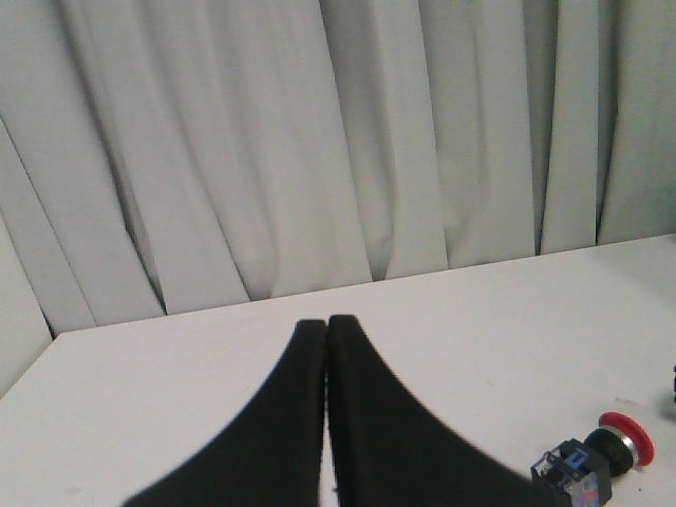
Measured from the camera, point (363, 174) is 633 mm away.
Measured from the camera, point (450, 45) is 588 mm away.
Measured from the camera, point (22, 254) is 629 mm away.
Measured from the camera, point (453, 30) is 581 mm away.
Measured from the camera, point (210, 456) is 68 mm away.
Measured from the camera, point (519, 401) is 444 mm away.
